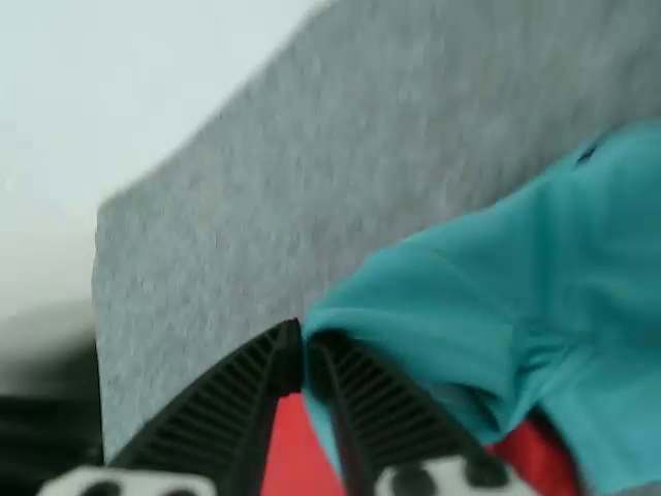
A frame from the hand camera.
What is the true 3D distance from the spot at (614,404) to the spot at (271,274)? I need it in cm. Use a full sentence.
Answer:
In the real scene, the spot at (614,404) and the spot at (271,274) are separated by 24.5 cm, point to point.
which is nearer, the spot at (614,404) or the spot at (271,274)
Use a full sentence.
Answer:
In the depth comparison of the spot at (614,404) and the spot at (271,274), the closer one is the spot at (614,404).
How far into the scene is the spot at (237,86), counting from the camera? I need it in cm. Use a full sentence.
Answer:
The distance from the camera to the spot at (237,86) is 45.7 cm.
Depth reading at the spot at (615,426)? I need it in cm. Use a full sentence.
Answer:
The image puts the spot at (615,426) at a depth of 18.1 cm.
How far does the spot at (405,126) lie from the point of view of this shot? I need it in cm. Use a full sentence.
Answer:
The camera sees the spot at (405,126) at a depth of 31.5 cm.
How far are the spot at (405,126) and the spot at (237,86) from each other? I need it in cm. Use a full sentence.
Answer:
distance from the spot at (405,126) to the spot at (237,86) is roughly 21.4 cm
